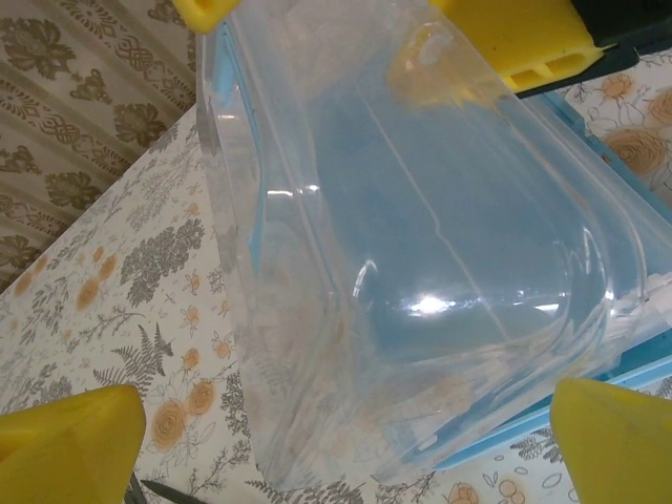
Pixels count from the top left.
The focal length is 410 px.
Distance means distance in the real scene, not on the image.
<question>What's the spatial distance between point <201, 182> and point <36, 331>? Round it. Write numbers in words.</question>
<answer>twelve inches</answer>
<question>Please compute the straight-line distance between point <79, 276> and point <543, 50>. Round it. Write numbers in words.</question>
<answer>twenty-three inches</answer>
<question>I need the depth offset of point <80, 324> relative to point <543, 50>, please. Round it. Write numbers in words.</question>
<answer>fifteen inches</answer>
